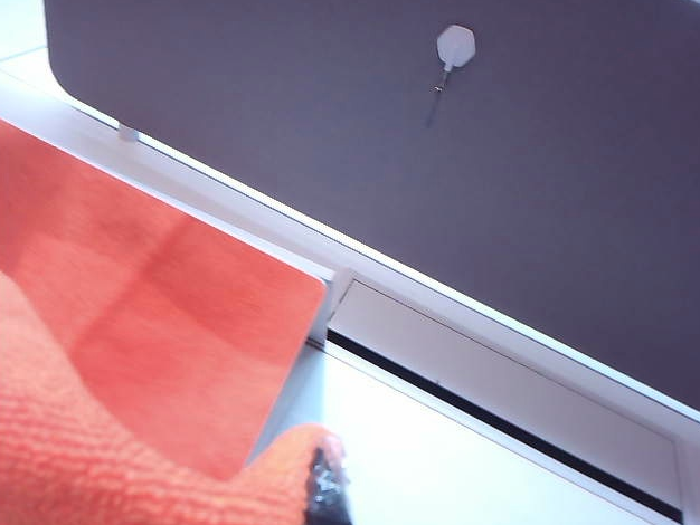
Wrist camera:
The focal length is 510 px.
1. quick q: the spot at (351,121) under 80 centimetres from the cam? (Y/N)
Y.
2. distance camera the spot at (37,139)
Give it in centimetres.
Approximately 23.0 centimetres.
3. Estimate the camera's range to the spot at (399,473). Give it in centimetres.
Approximately 40.7 centimetres.
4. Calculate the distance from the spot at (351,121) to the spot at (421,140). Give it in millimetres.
Approximately 69 millimetres.
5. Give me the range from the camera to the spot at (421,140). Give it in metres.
Approximately 0.466 metres.
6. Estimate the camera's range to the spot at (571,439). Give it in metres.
Approximately 0.483 metres.
